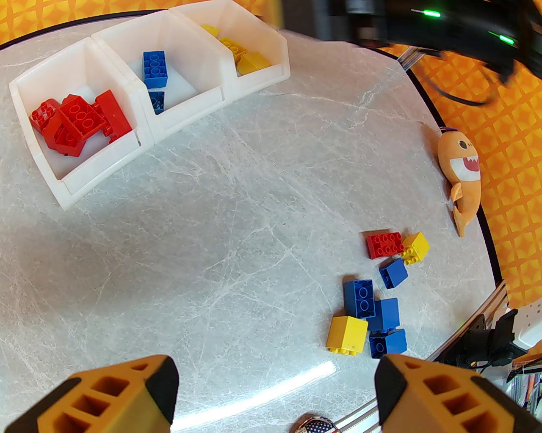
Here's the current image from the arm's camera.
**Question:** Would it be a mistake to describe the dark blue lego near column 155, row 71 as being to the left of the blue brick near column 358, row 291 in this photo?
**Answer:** no

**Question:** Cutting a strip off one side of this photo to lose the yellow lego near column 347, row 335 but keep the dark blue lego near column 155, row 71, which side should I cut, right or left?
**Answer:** right

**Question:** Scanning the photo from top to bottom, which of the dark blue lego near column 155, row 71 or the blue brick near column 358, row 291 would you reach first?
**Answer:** the dark blue lego

